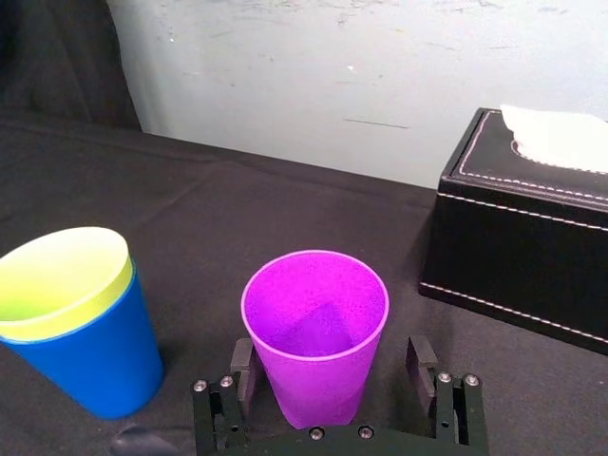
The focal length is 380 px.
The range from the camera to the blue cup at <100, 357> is 0.17 m.
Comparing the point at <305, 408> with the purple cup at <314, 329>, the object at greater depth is the purple cup at <314, 329>.
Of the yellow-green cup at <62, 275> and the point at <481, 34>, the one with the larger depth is the point at <481, 34>.
